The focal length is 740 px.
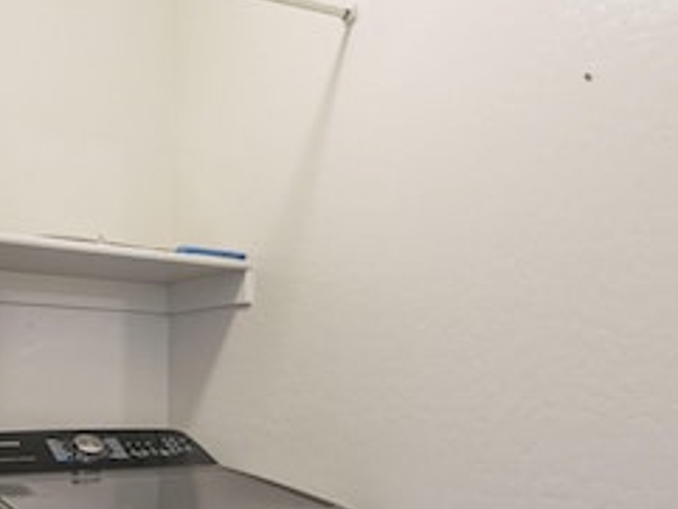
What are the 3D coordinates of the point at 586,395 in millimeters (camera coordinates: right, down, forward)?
(393, 241, 1286)

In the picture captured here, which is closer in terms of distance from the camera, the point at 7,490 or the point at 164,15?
the point at 7,490

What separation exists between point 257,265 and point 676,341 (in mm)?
1017

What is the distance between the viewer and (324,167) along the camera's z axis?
179 centimetres

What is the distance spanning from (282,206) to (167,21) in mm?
874

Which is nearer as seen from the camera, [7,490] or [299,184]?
[7,490]

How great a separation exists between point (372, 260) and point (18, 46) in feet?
3.88

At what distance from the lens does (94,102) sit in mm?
2168

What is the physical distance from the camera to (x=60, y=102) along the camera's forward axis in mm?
2091

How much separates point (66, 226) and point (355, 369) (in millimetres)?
971

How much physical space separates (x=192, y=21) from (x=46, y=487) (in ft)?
4.90

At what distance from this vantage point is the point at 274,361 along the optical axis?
1.83 metres

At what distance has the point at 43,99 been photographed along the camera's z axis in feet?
6.74

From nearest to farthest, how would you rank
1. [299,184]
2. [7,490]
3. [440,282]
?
[7,490], [440,282], [299,184]

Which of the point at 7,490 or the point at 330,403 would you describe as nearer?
the point at 7,490

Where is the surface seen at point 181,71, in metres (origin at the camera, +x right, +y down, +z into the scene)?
(-0.50, -0.54, 2.33)

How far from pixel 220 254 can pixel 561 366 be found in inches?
34.1

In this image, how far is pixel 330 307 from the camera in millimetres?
1719

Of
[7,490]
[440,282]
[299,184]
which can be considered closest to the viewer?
[7,490]

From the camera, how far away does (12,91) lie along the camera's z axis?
199cm

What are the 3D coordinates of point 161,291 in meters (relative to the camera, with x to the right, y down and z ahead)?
(-0.54, 0.11, 2.18)

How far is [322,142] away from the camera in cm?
181

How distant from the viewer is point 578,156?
137 cm
